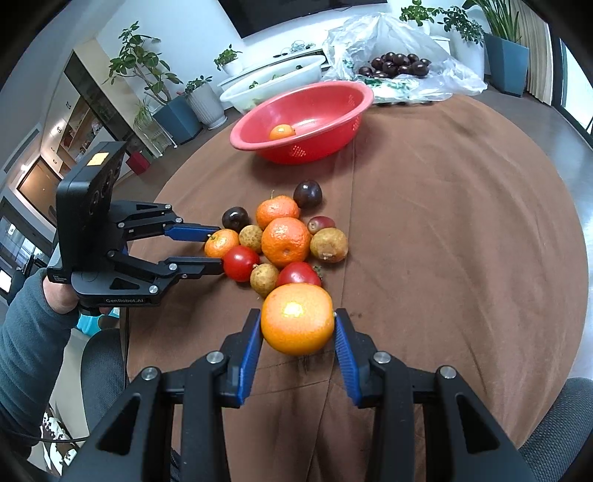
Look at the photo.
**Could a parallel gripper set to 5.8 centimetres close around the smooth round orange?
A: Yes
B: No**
A: Yes

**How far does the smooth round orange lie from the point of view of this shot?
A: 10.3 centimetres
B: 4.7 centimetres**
A: 10.3 centimetres

